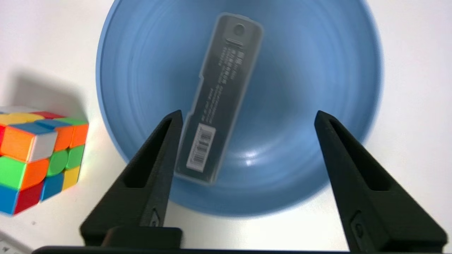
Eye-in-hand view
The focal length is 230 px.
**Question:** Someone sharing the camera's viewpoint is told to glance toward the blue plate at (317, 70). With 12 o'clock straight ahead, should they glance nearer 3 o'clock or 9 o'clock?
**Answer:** 3 o'clock.

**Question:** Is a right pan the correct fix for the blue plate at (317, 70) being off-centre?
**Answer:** Yes.

